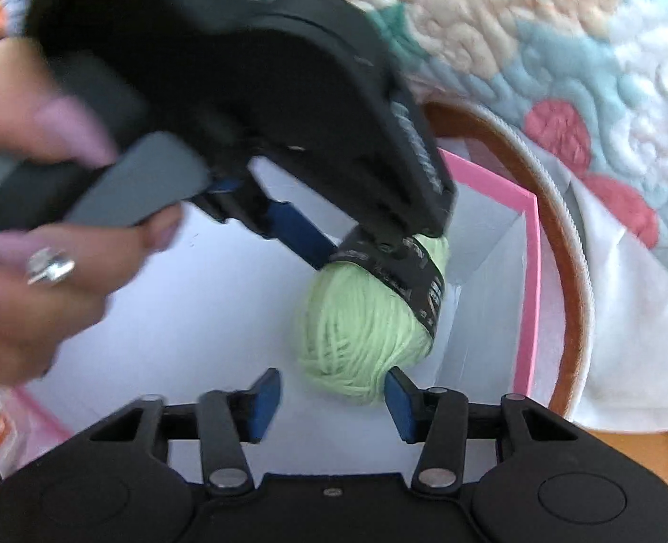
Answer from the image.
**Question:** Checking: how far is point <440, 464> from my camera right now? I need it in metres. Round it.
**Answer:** 0.06 metres

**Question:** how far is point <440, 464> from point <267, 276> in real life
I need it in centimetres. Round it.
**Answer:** 20 centimetres

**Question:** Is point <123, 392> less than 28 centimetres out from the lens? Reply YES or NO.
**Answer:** YES

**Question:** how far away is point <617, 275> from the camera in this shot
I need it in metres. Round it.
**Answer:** 0.15 metres

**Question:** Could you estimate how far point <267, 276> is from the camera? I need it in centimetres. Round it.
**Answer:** 24 centimetres

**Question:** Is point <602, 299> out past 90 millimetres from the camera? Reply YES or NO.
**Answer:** YES

